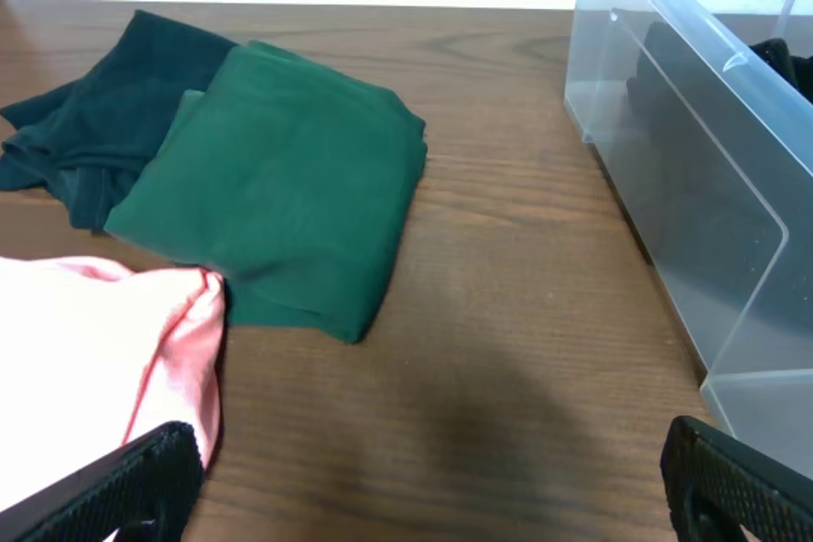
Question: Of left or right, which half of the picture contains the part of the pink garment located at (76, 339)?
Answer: Left.

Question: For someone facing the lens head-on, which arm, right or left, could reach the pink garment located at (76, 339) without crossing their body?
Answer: Right.

